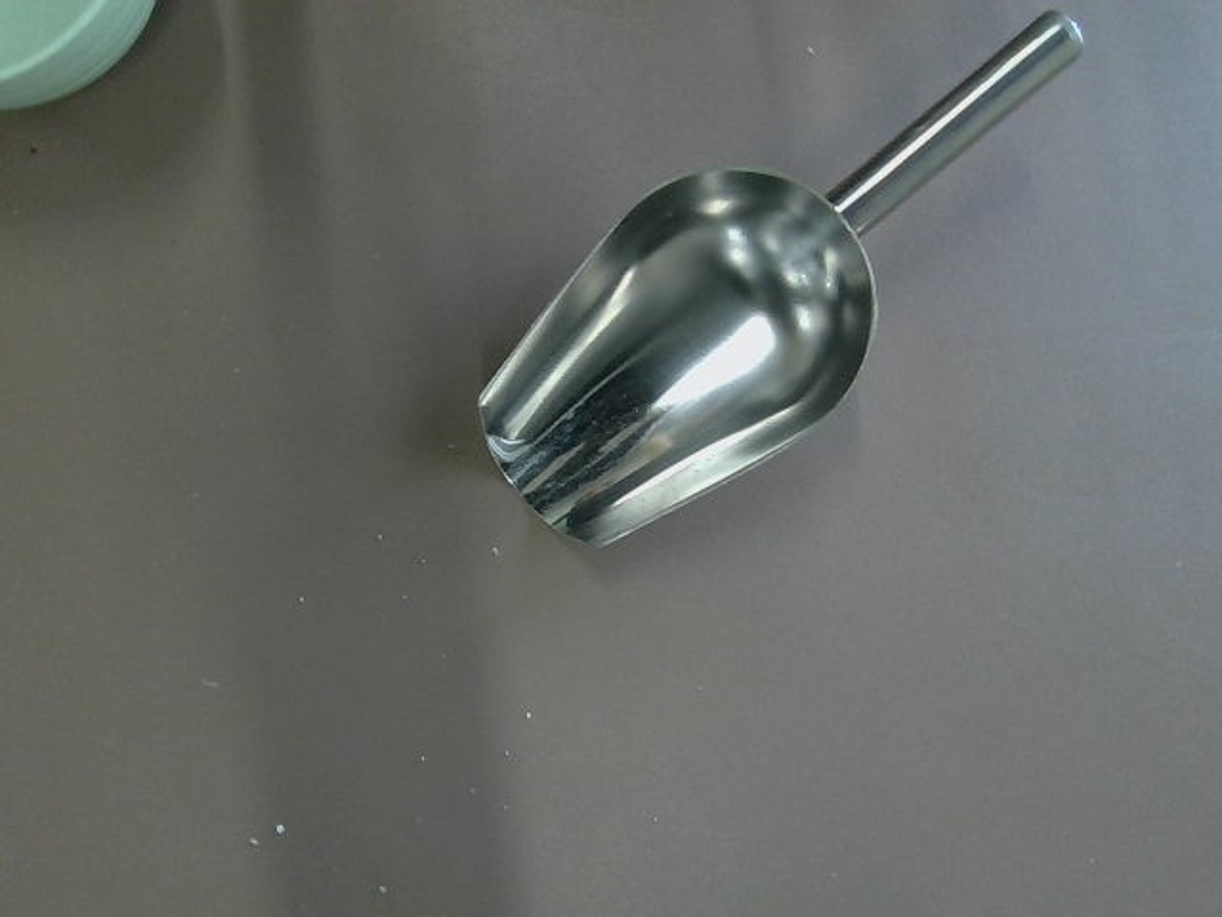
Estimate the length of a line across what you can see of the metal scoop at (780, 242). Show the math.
Physical span ~ 7.5 cm
Opposite edges: (711, 173), (869, 331)
Span in pixels = sqrt((869 - 711)**2 + (331 - 173)**2) = 223 px
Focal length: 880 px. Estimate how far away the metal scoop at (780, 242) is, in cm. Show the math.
Depth = focal length * physical span / span in pixels = 880 * 7.5 / 223 = 29.6 cm
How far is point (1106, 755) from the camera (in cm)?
33.0
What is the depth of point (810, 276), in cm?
30.3
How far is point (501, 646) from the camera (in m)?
0.33
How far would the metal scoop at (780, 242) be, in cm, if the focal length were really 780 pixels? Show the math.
Depth = focal length * physical span / span in pixels = 780 * 7.5 / 223 = 26.2 cm
